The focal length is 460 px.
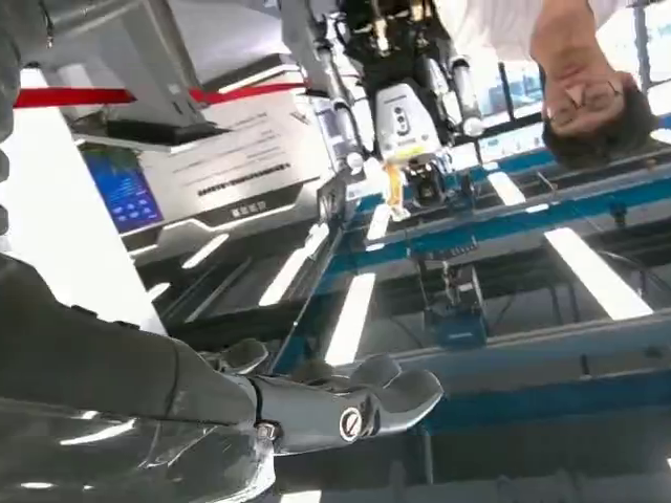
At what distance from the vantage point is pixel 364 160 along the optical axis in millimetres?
2519

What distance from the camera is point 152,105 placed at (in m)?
1.385

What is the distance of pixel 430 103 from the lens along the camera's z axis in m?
2.282

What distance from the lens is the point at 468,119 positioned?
7.507ft
